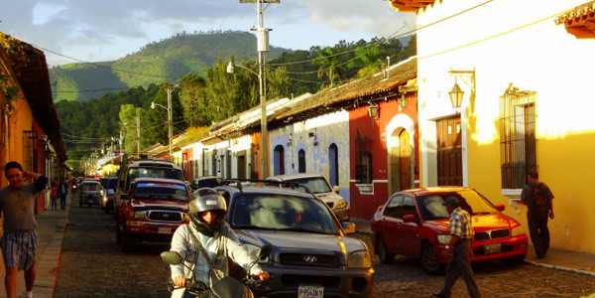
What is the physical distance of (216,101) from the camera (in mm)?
77438

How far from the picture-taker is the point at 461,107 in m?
20.0

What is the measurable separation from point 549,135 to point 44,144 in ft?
94.8

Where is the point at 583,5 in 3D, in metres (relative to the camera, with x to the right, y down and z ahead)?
(5.22, -2.62, 13.26)

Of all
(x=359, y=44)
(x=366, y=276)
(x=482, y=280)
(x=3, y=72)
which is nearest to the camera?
(x=366, y=276)

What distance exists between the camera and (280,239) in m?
8.76

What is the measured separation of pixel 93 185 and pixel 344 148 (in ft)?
80.0

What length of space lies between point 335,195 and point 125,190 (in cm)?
697

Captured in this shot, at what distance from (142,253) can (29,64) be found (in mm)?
6101

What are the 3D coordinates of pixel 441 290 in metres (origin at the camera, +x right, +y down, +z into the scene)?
(2.13, 2.09, 10.73)

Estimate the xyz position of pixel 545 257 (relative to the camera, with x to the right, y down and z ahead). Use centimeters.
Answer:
(495, 216, 1446)

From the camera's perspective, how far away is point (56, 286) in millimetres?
11719

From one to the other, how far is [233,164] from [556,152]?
1449 inches

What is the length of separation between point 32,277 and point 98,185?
129 feet

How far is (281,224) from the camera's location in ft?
31.3

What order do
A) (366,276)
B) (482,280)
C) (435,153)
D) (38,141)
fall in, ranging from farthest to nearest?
(38,141), (435,153), (482,280), (366,276)

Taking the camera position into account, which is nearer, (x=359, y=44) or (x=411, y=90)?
(x=411, y=90)

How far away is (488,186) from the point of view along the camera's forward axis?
18.8 meters

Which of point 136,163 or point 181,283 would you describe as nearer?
point 181,283

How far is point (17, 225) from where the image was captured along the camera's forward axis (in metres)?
8.81

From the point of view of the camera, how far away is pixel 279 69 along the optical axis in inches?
3019

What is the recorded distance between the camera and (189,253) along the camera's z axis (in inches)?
217

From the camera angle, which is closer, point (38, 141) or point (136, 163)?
point (136, 163)
